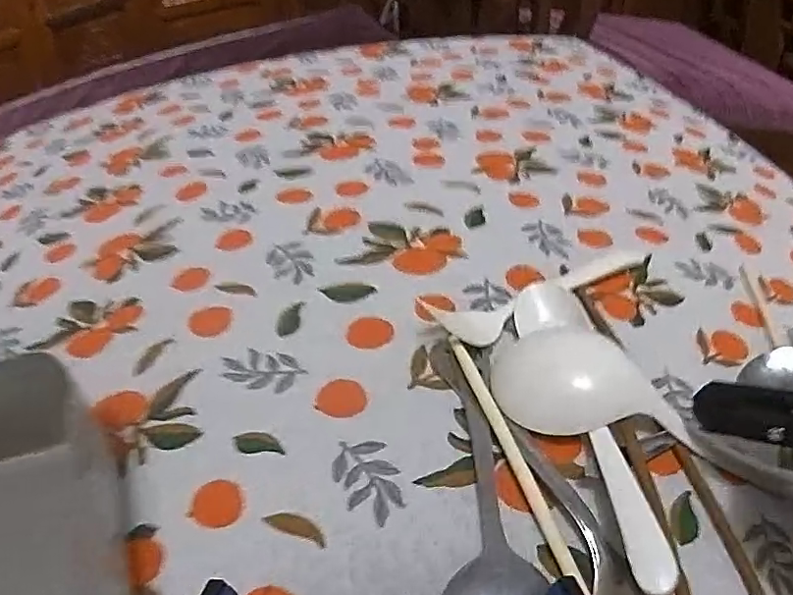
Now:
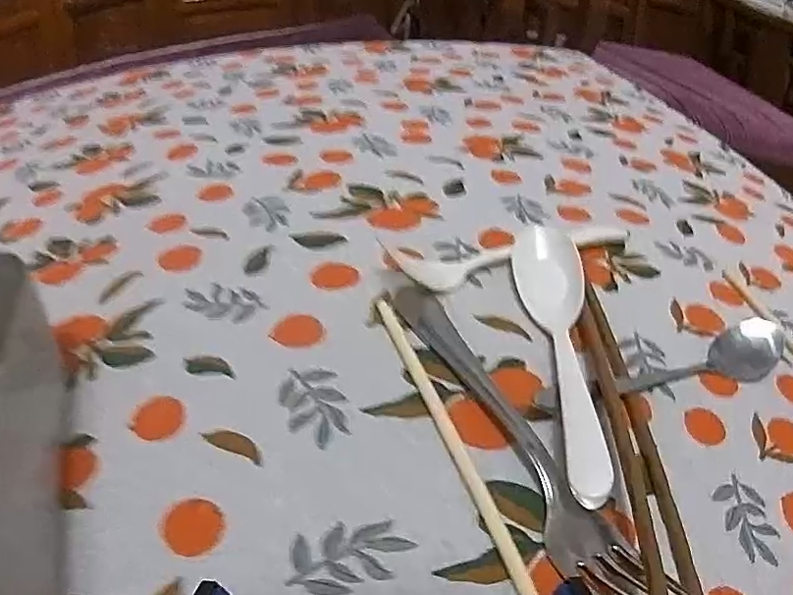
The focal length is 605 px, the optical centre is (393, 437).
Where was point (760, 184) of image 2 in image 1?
[770, 178]
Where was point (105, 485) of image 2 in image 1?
[175, 577]
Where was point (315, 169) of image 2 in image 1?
[332, 206]
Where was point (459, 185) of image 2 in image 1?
[479, 213]
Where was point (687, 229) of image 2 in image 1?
[705, 242]
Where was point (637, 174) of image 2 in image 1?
[651, 182]
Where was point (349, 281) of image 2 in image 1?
[385, 337]
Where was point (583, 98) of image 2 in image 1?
[588, 95]
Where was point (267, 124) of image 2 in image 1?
[275, 153]
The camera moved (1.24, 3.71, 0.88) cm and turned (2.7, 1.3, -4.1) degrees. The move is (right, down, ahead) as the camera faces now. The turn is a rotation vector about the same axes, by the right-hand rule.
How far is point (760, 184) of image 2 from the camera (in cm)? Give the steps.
Same point in image 1: (770, 178)
Lens distortion: too large to triangulate
Depth ~ 39.4 cm
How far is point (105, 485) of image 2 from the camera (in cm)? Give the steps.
Same point in image 1: (175, 577)
Lens distortion: too large to triangulate
Depth ~ 18.8 cm
